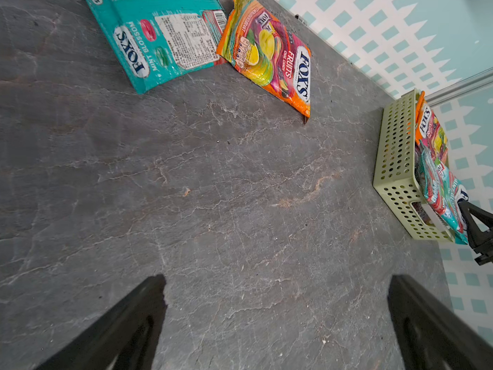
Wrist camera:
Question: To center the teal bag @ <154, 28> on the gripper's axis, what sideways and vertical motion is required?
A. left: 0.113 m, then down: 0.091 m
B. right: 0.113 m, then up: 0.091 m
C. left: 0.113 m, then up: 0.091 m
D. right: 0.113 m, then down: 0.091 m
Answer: C

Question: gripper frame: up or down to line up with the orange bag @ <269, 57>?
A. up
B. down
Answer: A

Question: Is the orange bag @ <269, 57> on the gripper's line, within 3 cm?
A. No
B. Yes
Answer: A

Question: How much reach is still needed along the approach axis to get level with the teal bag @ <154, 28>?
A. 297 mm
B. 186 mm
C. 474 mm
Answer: B

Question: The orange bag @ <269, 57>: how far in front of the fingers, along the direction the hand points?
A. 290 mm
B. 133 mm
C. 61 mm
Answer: A

